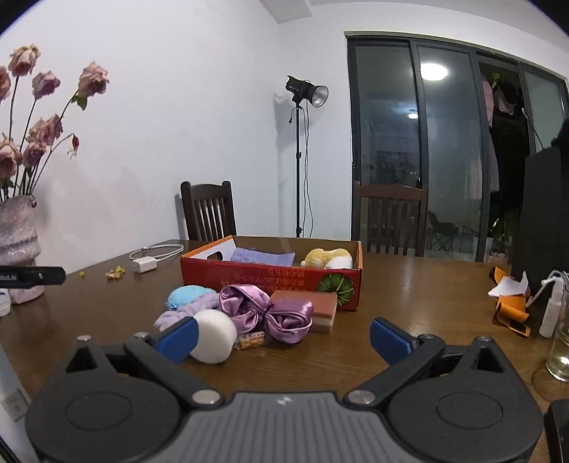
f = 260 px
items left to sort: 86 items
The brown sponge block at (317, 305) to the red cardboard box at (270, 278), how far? 9.9 centimeters.
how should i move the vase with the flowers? slowly, keeping it upright
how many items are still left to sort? there are 86 items left to sort.
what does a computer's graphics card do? it works out the images that get shown on the screen.
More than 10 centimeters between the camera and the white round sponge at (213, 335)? Yes.
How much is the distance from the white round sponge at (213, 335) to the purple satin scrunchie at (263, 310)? 8.2 centimeters.
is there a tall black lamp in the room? yes, there's a tall black lamp standing near the wall.
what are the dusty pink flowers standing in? a vase on the left
